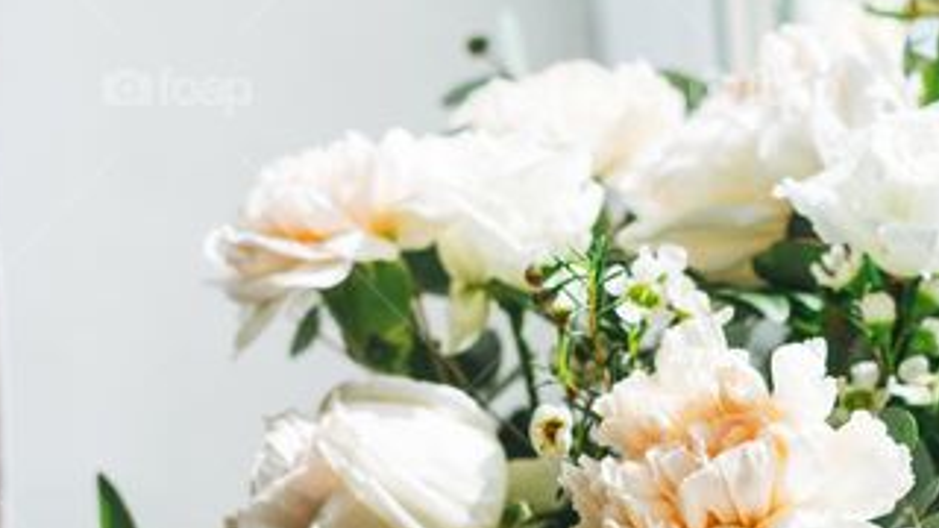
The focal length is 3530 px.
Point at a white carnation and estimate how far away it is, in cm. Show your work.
Pixel: (732, 488)
Edges: (570, 497), (911, 476)
Span in pixels = sqrt((911 - 570)^2 + (497 - 476)^2) = 342 px
Physical span: about 7.6 cm
Depth = focal length * physical span / span in pixels = 3530 * 7.6 / 342 = 78.4 cm
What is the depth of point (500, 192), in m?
0.89
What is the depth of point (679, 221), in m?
0.89
